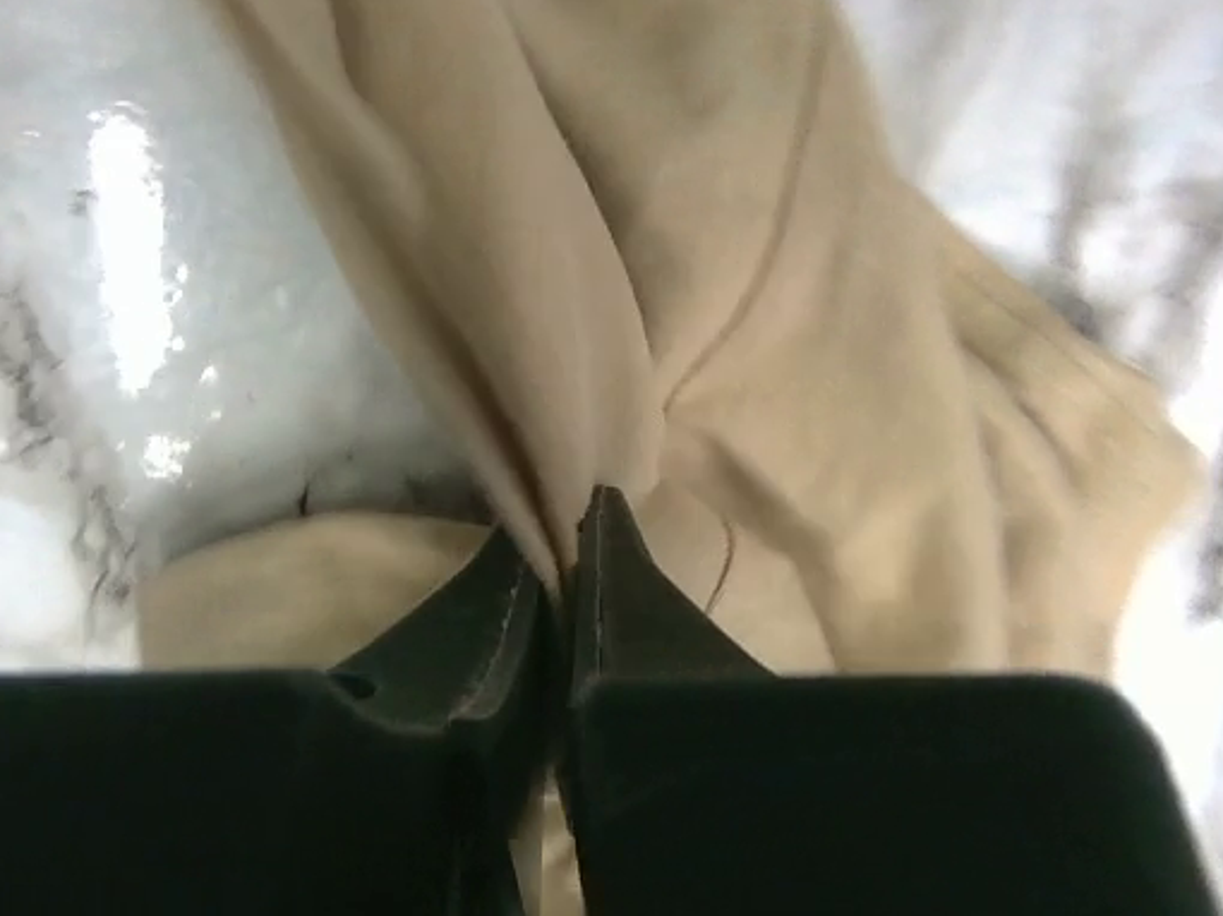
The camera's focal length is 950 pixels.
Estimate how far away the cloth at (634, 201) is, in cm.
16.2
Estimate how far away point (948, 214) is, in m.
0.18
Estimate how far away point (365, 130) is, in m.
0.14
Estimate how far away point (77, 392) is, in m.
0.17
